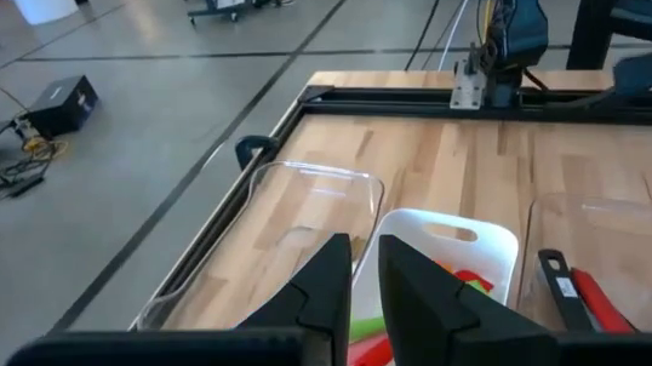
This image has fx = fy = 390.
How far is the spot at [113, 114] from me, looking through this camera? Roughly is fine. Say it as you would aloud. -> One hundred fourteen inches
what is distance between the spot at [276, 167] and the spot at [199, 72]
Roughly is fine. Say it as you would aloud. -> One hundred twelve inches
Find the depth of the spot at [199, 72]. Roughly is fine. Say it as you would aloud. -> One hundred twenty-six inches
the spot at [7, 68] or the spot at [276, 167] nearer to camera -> The spot at [276, 167]
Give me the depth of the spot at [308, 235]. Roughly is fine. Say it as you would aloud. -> Twenty-one inches
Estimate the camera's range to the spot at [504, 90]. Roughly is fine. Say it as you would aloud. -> Twenty-five inches
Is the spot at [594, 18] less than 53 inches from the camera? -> Yes
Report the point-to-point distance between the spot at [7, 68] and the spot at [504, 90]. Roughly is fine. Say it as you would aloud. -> Two hundred inches
